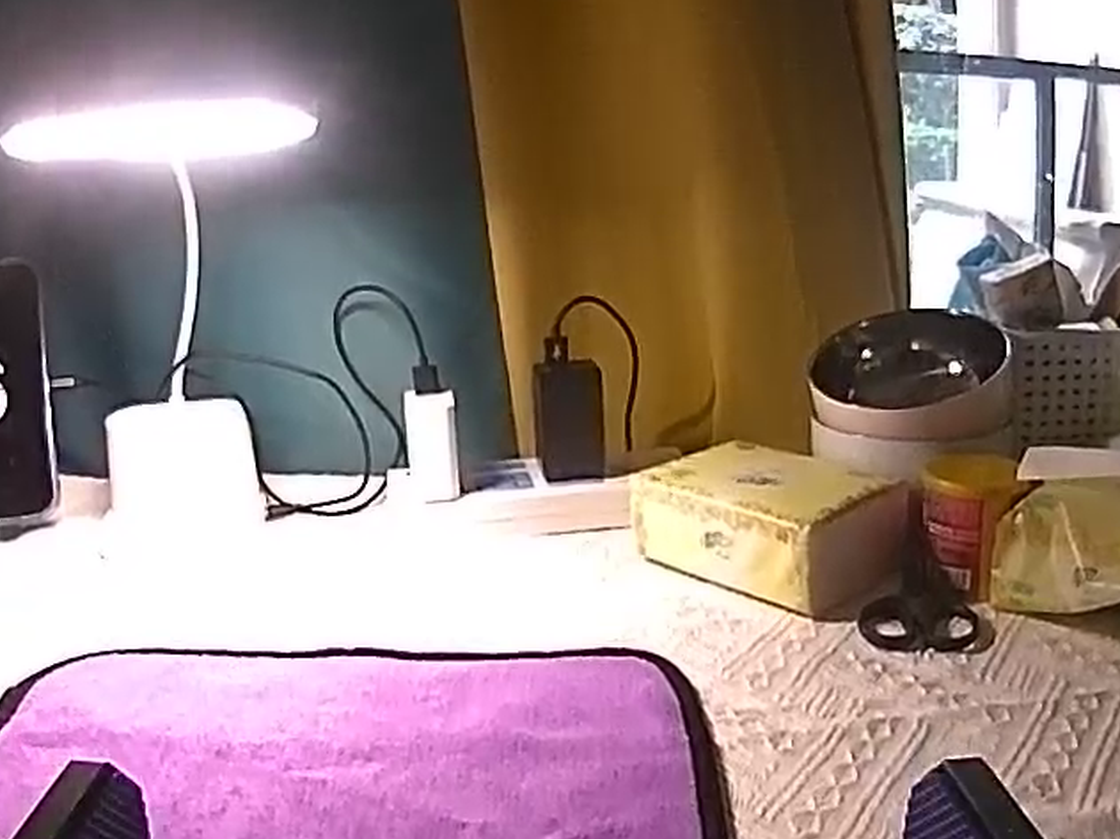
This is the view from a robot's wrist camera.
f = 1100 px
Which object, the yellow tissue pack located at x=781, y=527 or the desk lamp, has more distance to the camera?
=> the desk lamp
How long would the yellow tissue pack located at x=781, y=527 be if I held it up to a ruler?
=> 15.0 centimeters
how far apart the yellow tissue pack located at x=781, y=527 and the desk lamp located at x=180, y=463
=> 36.8 centimeters
